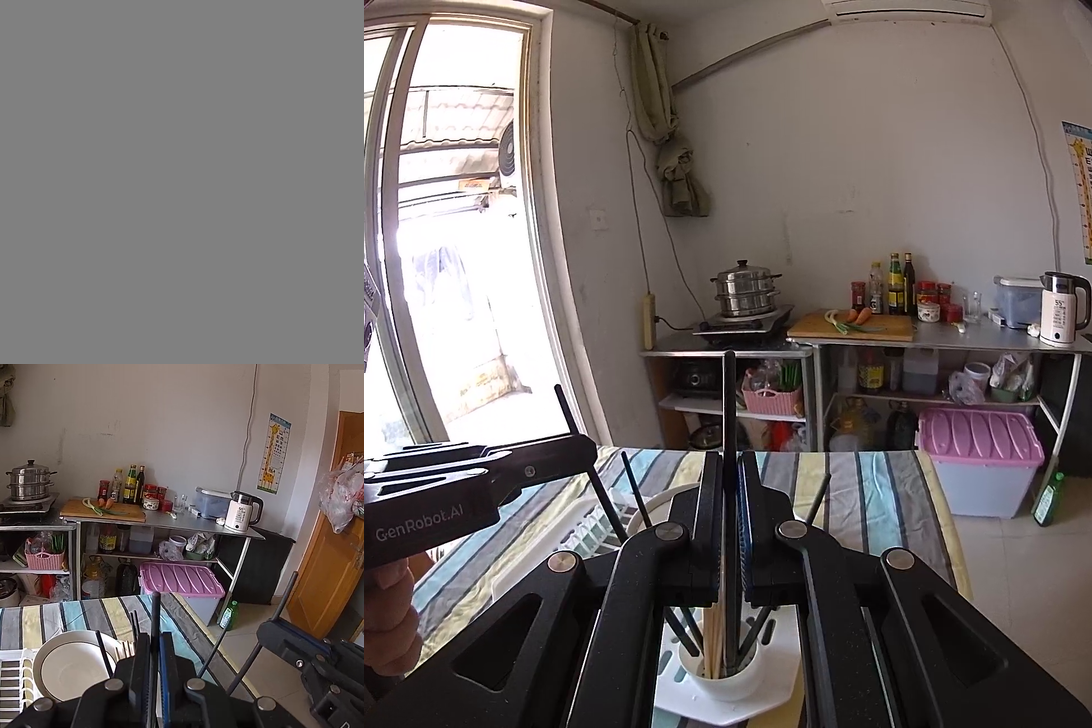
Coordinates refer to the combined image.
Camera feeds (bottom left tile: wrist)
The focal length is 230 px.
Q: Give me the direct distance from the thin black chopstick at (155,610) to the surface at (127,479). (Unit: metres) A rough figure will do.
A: The distance separating the thin black chopstick at (155,610) and the surface at (127,479) is roughly 1.4 m.
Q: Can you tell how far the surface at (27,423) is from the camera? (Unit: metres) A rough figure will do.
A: The depth of the surface at (27,423) is 1.1 m.
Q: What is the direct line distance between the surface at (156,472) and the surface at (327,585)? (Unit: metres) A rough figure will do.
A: The 3D distance between the surface at (156,472) and the surface at (327,585) comes to 1.5 m.
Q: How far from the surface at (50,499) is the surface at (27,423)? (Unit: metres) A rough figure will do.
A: In the real scene, the surface at (27,423) and the surface at (50,499) are separated by 0.6 m, point to point.
